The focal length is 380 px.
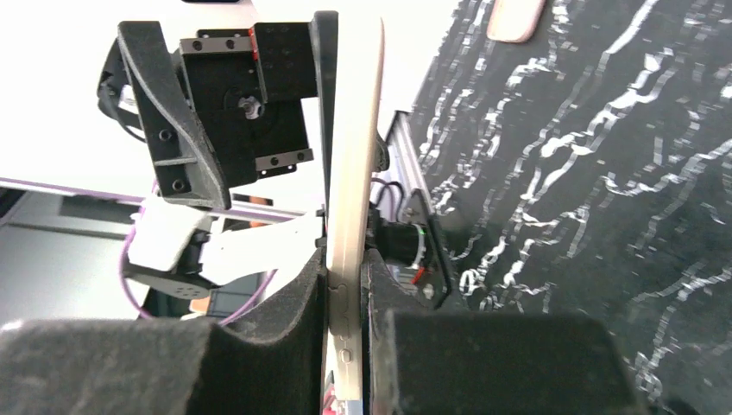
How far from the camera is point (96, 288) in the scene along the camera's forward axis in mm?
2716

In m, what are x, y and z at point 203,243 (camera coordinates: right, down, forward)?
(-0.228, 0.045, 0.520)

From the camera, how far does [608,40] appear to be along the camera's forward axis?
28.4cm

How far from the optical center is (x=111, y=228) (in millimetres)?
3009

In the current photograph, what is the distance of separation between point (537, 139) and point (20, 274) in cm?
352.1

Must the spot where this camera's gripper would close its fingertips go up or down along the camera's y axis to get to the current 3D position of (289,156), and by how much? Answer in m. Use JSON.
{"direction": "up", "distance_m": 0.057}

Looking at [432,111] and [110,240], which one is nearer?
[432,111]

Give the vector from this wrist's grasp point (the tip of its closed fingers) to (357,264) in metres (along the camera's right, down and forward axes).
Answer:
(0.005, 0.000, -0.027)

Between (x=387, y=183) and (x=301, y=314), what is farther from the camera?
(x=387, y=183)

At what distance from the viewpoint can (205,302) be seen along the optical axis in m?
2.407

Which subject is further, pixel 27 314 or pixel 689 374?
pixel 27 314

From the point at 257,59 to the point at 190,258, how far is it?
361 millimetres

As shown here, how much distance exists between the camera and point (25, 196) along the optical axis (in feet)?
9.698

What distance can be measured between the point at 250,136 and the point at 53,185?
759 millimetres

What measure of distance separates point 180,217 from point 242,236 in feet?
0.348

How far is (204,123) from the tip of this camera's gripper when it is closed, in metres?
0.147

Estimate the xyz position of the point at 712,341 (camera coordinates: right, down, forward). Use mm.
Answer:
(179, 67, 192)

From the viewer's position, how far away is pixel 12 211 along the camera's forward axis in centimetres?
286.3

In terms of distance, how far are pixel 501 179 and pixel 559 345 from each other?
38.2 centimetres

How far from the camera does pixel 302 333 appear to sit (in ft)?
0.238

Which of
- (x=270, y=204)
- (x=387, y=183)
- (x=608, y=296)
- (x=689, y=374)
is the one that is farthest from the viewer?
(x=270, y=204)

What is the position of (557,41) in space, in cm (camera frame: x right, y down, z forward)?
(17.4, -15.6, 33.9)

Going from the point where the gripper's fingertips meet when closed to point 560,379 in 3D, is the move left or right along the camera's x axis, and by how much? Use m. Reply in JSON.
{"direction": "right", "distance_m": 0.024}

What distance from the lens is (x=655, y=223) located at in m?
0.229

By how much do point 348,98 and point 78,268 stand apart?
3454 mm

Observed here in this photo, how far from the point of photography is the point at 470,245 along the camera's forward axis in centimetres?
42.6

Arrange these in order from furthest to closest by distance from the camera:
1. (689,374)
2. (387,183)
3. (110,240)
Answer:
(110,240) > (387,183) > (689,374)
